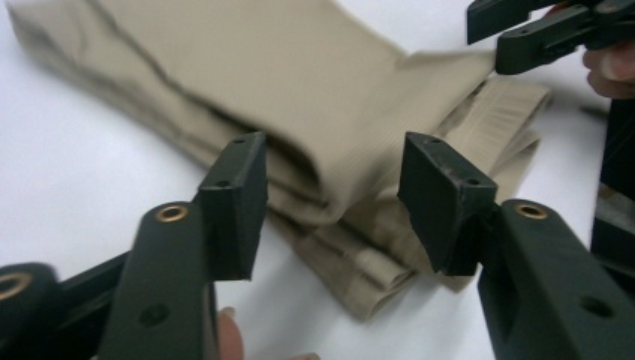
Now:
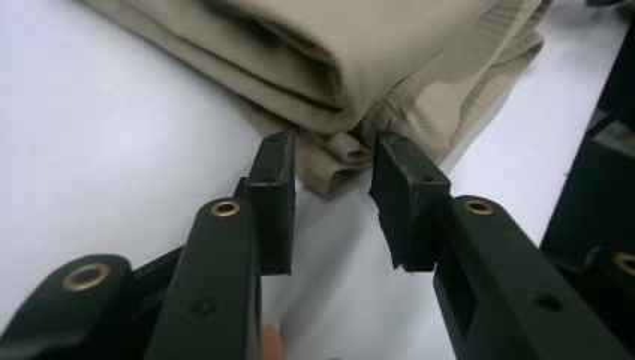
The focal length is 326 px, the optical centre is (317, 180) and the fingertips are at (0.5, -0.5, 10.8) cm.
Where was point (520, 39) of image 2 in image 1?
[519, 137]
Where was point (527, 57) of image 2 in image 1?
[527, 152]
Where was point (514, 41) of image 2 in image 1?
[514, 140]
